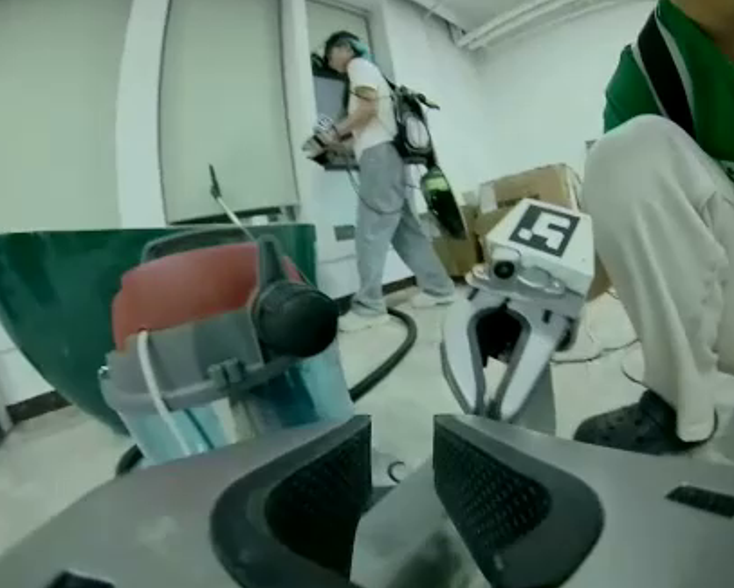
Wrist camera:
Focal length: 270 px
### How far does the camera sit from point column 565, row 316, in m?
Looks like 0.18 metres.

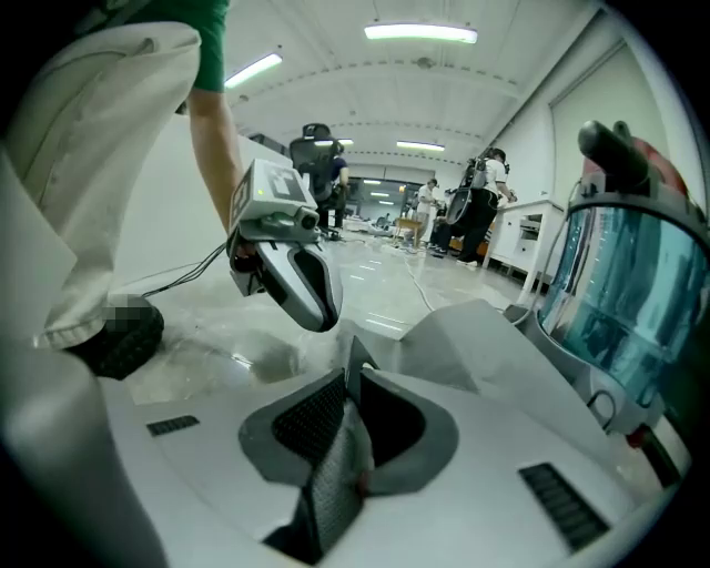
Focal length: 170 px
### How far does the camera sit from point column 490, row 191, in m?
Looks like 1.35 metres.

